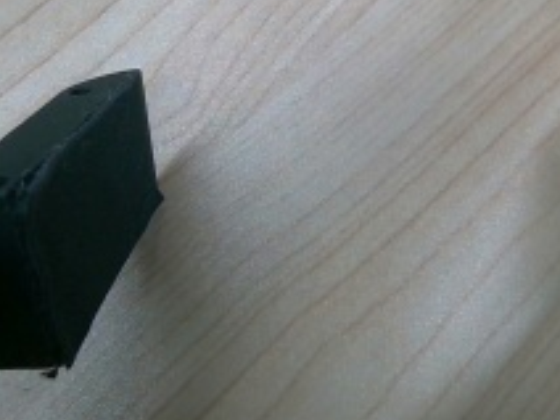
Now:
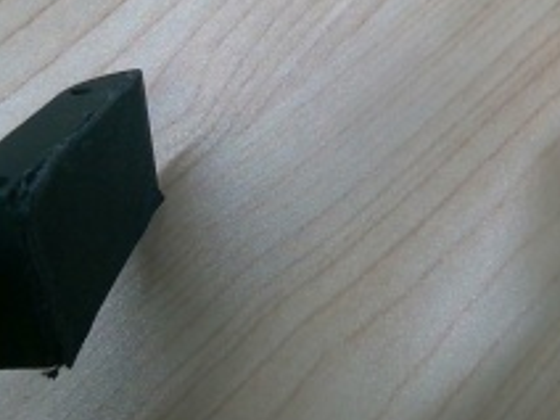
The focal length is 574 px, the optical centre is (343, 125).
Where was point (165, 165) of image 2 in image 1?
[162, 159]
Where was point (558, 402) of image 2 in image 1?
[555, 391]
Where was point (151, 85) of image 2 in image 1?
[149, 81]
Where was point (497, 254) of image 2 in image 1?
[494, 245]
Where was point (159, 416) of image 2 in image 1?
[158, 407]
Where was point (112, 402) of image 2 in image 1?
[111, 394]
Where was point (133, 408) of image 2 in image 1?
[132, 399]
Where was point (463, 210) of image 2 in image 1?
[460, 201]
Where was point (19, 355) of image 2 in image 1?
on the gripper
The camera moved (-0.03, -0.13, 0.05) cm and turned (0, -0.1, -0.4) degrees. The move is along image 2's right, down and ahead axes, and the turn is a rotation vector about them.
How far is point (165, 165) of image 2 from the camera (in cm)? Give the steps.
Match in image 1: (162, 159)
Lens distortion: small
Without the rotation = (162, 159) rotated by (0, 0.1, 0.4) degrees = (163, 158)
Parallax in y = 158 - 165 = -7 px, too small to triangulate
Depth ≈ 10.2 cm
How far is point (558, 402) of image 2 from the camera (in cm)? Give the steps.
Match in image 1: (555, 391)
Lens distortion: small
Without the rotation = (555, 391) rotated by (0, 0.1, 0.4) degrees = (554, 393)
Parallax in y = 393 - 402 = -9 px, too small to triangulate
Depth ≈ 8.7 cm
